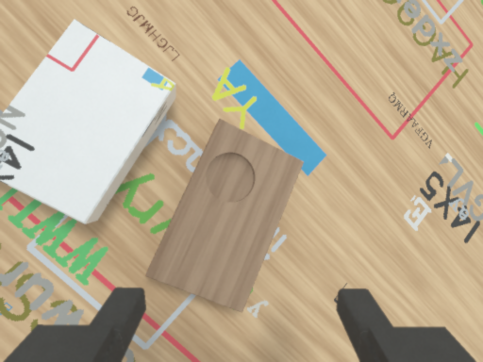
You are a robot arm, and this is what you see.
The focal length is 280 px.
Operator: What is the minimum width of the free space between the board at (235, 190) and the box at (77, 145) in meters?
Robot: 0.028
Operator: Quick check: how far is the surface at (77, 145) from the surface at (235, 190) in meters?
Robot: 0.083
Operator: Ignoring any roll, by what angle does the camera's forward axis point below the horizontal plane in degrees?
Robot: 76
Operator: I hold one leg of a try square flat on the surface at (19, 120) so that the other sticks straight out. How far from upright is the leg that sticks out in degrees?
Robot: 0
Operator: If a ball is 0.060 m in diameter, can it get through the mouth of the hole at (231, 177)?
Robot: no
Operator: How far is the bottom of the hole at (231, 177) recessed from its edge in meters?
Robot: 0.004
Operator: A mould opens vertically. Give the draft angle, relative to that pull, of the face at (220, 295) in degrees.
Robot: 90
